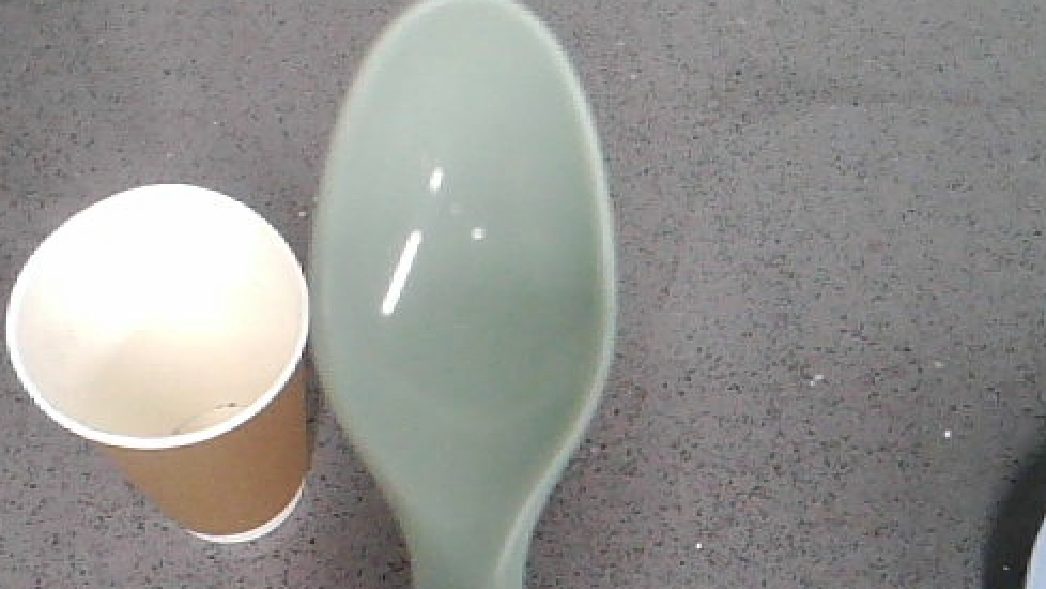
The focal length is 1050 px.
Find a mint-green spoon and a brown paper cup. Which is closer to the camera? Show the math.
Mint-green spoon: pixel (460, 236), depth ≈ 13.2 cm
Brown paper cup: pixel (157, 313), depth ≈ 36.6 cm
Comparison: 13.2 < 36.6
Closer to the camera: mint-green spoon
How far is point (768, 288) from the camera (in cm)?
47.9
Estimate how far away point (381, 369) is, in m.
0.13
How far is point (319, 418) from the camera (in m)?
0.44
